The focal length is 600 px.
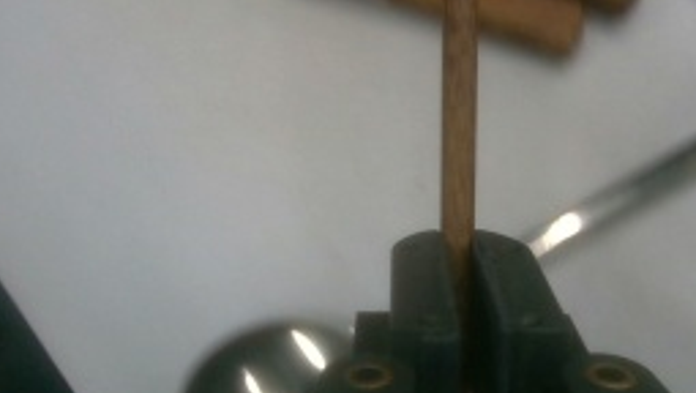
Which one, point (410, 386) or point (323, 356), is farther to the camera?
point (323, 356)

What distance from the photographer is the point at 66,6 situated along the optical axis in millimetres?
202

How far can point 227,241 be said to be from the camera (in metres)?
0.173

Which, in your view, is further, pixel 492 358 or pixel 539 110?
pixel 539 110

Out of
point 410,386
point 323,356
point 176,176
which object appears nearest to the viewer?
point 410,386

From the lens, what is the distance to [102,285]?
0.174 metres

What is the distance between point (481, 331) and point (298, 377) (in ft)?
0.289

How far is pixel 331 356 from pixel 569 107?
9.9cm

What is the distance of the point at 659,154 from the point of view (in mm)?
164

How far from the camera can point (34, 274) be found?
0.178m

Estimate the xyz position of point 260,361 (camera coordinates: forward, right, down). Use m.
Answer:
(0.160, -0.023, 0.045)

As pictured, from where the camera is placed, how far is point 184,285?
6.74 inches

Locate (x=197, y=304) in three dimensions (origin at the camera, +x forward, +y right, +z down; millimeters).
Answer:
(169, -42, 30)

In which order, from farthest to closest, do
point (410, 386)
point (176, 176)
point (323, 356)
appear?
point (176, 176)
point (323, 356)
point (410, 386)

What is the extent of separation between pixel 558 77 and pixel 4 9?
0.579 ft

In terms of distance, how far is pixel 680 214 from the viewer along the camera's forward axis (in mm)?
158

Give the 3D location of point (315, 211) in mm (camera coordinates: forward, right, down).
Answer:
(172, -9, 5)

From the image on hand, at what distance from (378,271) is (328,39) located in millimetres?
74

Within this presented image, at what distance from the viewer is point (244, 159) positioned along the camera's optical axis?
0.180m

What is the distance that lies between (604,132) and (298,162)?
0.294ft

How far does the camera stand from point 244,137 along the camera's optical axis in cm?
18.2

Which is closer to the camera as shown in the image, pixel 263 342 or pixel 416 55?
pixel 263 342

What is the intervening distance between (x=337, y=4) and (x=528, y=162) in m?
0.078
